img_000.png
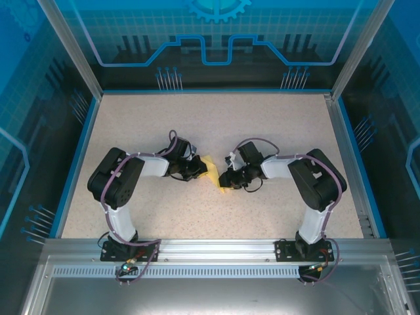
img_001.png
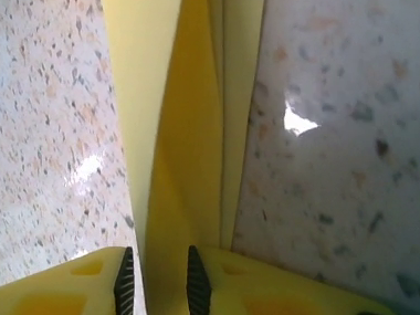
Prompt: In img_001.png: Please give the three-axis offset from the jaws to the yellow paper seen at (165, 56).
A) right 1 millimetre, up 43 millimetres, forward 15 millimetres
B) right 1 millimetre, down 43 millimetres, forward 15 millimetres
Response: A) right 1 millimetre, up 43 millimetres, forward 15 millimetres

